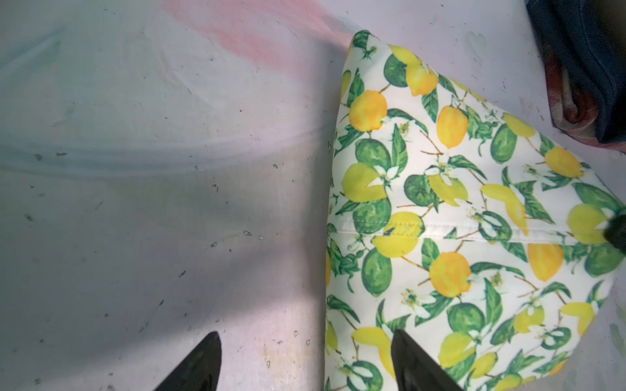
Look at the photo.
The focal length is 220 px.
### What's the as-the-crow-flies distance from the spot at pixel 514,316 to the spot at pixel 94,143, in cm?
27.1

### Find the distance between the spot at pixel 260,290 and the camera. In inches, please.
5.6

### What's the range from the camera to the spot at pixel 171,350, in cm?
12.2

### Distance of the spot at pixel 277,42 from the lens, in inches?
6.7

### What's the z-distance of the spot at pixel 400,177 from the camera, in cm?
13.0

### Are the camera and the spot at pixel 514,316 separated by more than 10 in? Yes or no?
no

